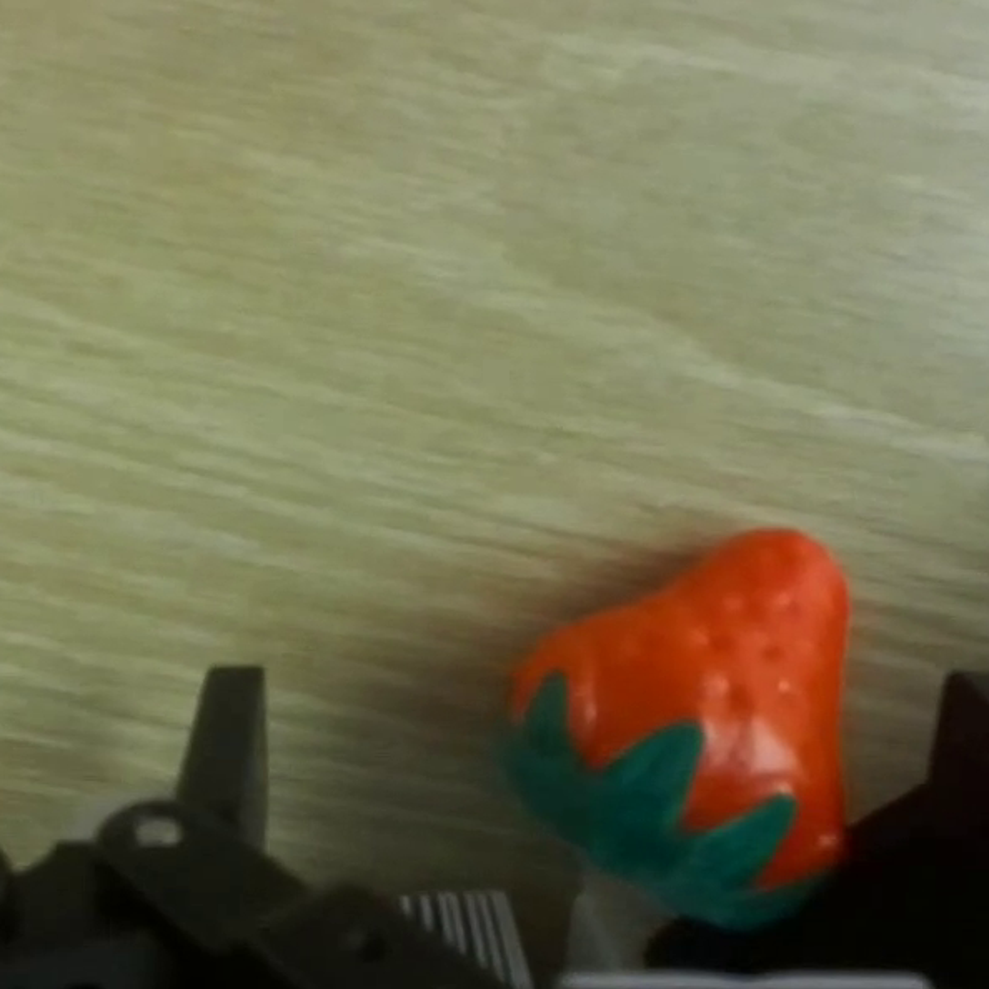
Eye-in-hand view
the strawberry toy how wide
3.9 cm
